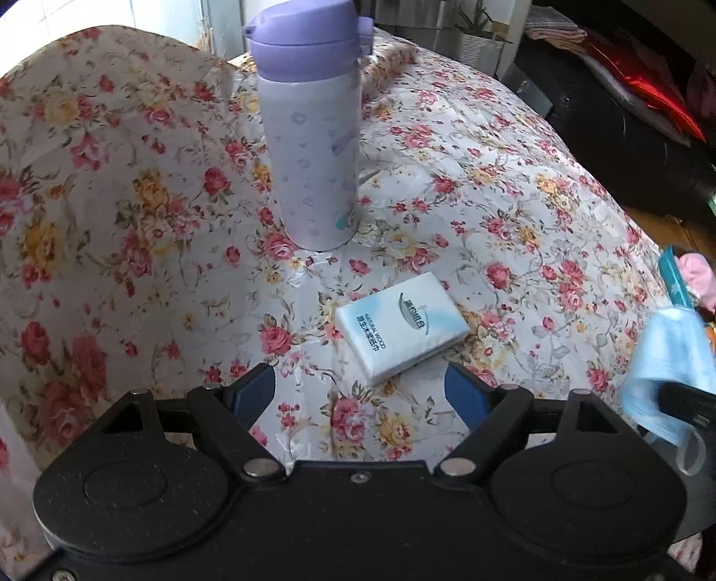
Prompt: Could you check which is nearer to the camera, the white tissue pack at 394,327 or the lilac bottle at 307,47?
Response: The lilac bottle

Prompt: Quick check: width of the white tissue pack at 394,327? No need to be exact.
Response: Roughly 5 centimeters

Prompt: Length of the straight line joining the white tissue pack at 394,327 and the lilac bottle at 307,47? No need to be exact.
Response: Roughly 16 centimeters

